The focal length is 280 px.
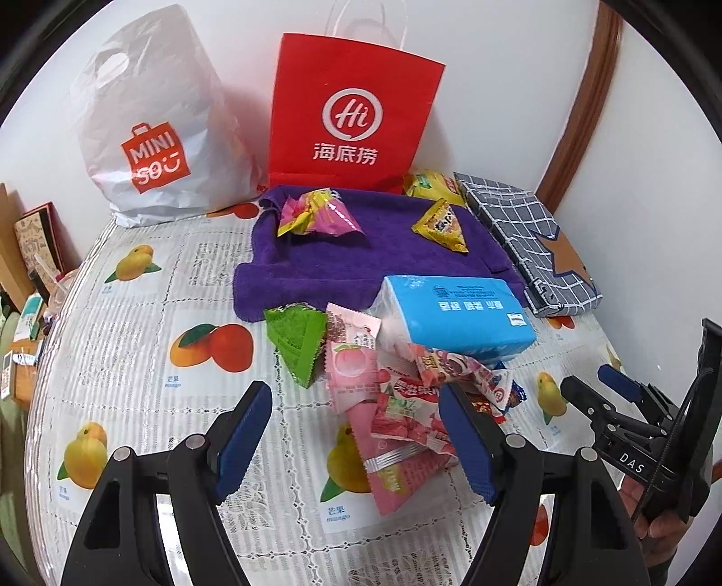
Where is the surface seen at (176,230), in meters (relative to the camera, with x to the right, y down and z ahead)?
(-0.252, -0.117, 0.318)

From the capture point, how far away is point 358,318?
26.1 cm

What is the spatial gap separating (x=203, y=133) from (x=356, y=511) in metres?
0.416

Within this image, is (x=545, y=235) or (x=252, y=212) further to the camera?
(x=545, y=235)

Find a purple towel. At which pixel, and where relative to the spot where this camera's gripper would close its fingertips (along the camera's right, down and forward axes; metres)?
(361, 266), offset (0.007, -0.091, 0.202)

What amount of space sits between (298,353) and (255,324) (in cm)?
7.5

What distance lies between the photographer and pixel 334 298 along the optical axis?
0.264m

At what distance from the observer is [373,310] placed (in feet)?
0.937

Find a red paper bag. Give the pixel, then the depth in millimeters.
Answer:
(352, 117), 321 millimeters

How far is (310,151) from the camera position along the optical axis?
35.3 cm

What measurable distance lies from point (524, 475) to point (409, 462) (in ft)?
0.381

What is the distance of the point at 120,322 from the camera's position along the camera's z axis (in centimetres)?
21.5

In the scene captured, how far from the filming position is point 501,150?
50.2 centimetres

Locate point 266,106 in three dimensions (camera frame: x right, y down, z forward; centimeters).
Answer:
(-15.3, -35.3, 35.9)

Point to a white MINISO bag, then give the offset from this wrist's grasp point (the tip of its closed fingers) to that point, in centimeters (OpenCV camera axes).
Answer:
[154, 149], offset (-25.8, -24.5, 10.7)

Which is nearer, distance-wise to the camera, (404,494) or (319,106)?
(404,494)

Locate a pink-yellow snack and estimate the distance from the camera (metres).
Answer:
(316,217), 0.307 metres

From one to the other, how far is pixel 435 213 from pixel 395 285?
205mm

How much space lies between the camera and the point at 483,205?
419 millimetres

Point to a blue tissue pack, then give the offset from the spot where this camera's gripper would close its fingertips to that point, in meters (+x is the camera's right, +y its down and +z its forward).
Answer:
(456,316), offset (0.088, -0.032, 0.102)

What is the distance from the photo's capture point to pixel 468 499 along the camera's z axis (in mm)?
180

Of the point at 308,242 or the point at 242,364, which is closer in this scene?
the point at 242,364
